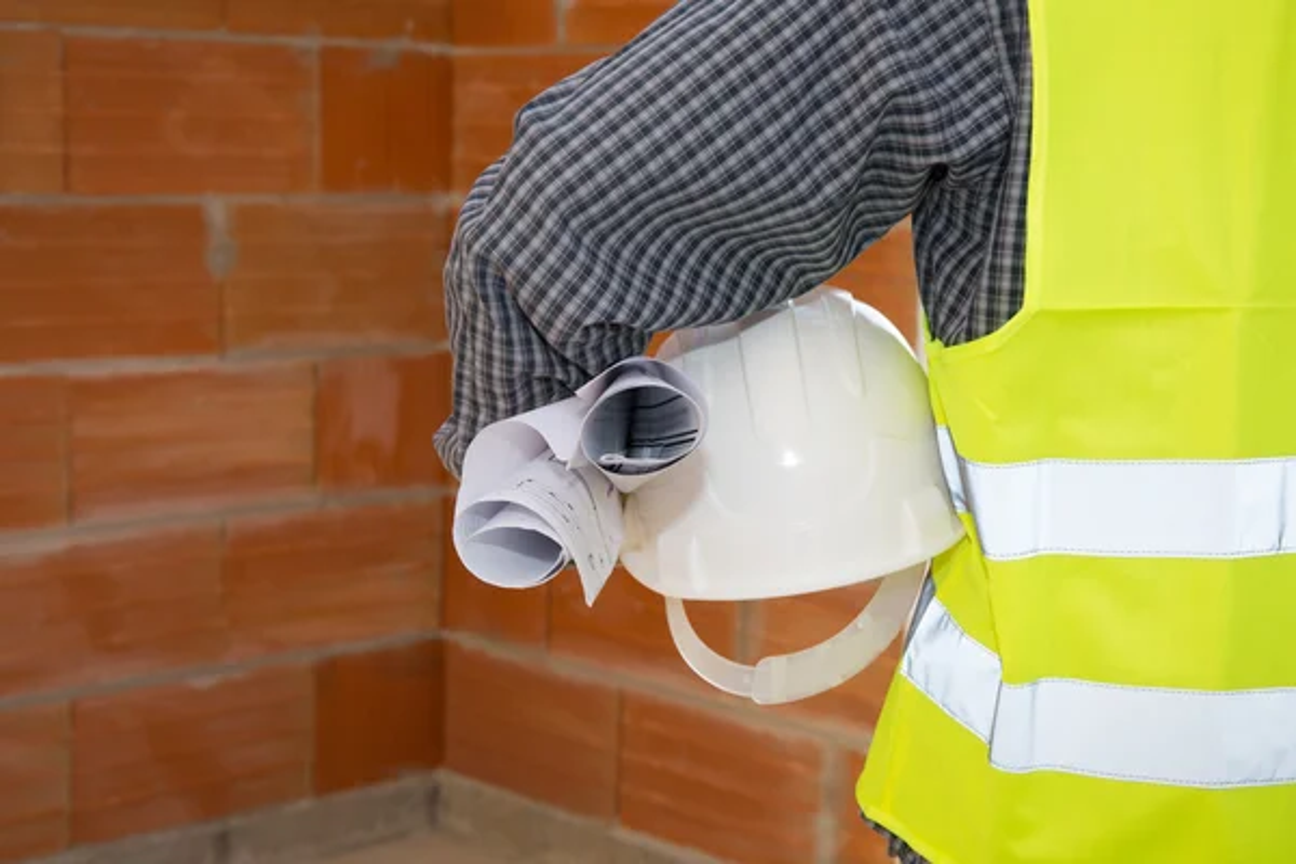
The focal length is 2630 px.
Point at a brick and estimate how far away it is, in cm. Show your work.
Pixel: (186, 117)
Opposite edges: (68, 113), (312, 122)
Apparent size = sqrt((312 - 68)^2 + (122 - 113)^2) = 244 px
Real size: about 26.2 cm
Distance from the camera = focal length * real size / apparent size = 2630 * 26.2 / 244 = 282.4 cm
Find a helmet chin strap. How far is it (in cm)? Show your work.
Pixel: (811, 659)
Opposite edges: (698, 675), (908, 621)
Apparent size = sqrt((908 - 698)^2 + (675 - 621)^2) = 217 px
Real size: about 14.1 cm
Distance from the camera = focal length * real size / apparent size = 2630 * 14.1 / 217 = 170.9 cm
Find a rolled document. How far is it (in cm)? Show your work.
Pixel: (571, 476)
Opposite edges: (465, 567), (685, 379)
Apparent size = sqrt((685 - 465)^2 + (567 - 379)^2) = 289 px
Real size: about 17.2 cm
Distance from the camera = focal length * real size / apparent size = 2630 * 17.2 / 289 = 156.5 cm
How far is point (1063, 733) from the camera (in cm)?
162.7
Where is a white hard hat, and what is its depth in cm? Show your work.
Pixel: (795, 487)
Opposite edges: (752, 698), (839, 292)
Apparent size = sqrt((839 - 752)^2 + (698 - 292)^2) = 415 px
Real size: about 26.0 cm
Distance from the camera = focal length * real size / apparent size = 2630 * 26.0 / 415 = 164.8 cm
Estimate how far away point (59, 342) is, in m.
2.759
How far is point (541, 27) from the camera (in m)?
2.925
